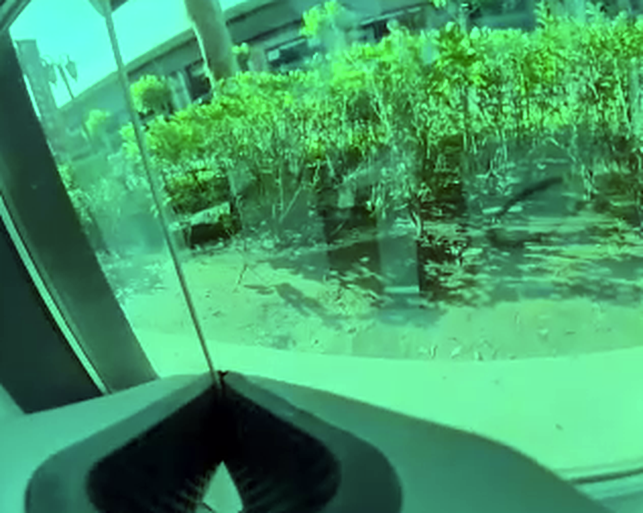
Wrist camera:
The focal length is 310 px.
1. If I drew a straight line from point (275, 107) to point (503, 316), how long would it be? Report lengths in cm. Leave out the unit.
101.1
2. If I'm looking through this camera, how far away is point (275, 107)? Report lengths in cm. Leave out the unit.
109.2
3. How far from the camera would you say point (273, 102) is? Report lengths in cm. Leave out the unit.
107.9
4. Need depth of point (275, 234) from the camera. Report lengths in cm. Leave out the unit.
137.3
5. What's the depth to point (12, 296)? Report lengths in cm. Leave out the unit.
29.0
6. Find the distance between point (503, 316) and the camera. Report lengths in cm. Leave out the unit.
81.2
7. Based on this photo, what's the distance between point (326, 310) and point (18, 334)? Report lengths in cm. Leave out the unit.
79.7
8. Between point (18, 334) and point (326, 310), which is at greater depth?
point (326, 310)
